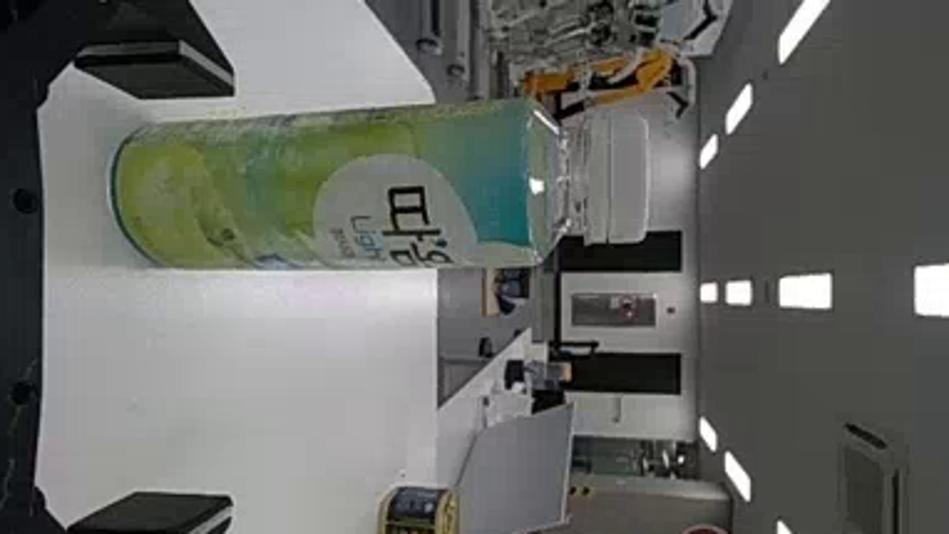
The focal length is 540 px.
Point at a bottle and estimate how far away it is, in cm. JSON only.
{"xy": [329, 187], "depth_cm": 17.8}
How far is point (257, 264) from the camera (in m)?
0.203
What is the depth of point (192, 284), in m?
0.240
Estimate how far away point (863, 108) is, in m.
3.798
